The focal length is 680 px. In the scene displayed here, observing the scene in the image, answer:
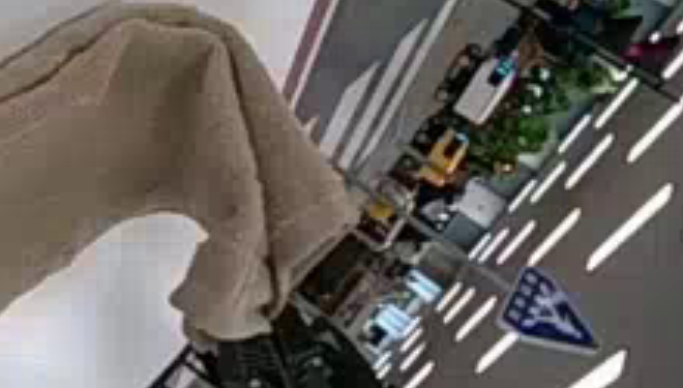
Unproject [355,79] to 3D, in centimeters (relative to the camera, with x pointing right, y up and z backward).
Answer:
(8.1, 77.1, -455.6)

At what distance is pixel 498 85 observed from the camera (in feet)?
24.67

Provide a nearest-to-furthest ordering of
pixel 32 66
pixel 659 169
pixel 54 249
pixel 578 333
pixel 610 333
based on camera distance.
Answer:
1. pixel 32 66
2. pixel 54 249
3. pixel 578 333
4. pixel 610 333
5. pixel 659 169

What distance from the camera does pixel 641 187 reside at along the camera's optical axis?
260.12 inches

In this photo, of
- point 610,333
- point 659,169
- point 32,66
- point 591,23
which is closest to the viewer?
point 32,66

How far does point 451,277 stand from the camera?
8.14m

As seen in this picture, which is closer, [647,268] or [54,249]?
[54,249]

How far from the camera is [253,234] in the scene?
321 millimetres

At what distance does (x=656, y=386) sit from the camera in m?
4.29

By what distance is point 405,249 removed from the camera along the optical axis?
26.254 ft

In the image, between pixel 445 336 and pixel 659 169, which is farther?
pixel 445 336

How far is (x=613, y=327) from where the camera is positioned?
5.30 metres

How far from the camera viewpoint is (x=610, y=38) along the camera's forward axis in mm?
7590

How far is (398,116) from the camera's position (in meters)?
6.75

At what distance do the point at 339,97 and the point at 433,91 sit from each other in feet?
10.42

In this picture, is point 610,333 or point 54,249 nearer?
point 54,249

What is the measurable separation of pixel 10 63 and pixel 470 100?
24.582 feet

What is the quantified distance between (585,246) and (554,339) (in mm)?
3886

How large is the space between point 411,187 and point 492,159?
3.191ft

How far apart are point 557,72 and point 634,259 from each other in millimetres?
2745

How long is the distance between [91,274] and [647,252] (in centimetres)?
572.9

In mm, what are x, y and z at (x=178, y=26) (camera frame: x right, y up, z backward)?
(-81, 83, -324)

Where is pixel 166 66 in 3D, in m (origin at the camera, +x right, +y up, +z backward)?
(-0.086, 0.062, -0.321)
